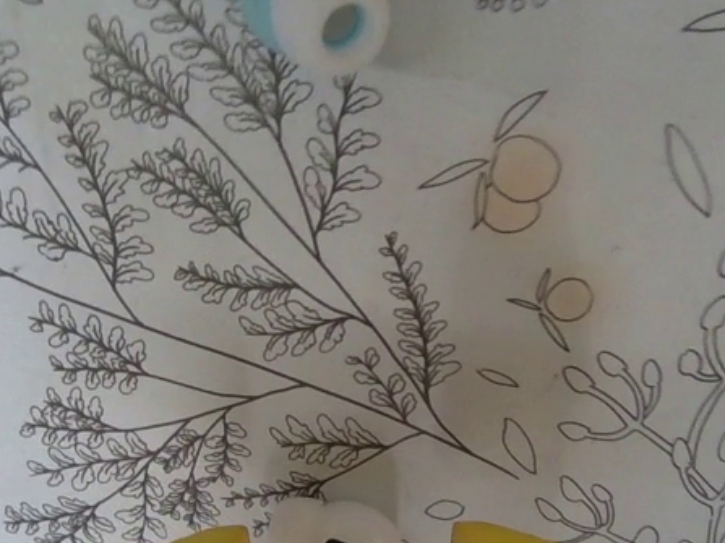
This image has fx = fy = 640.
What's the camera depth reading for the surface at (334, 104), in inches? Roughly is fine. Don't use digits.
Three inches.
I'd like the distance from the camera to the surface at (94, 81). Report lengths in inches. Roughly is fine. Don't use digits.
Three inches.
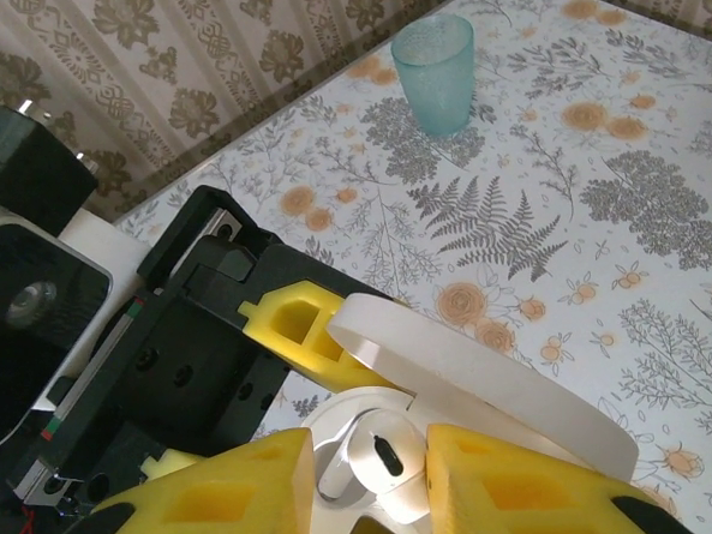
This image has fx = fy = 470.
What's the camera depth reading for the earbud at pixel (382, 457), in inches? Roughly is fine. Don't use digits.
Four inches.
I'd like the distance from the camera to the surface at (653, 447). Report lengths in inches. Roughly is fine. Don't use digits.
Twelve inches.
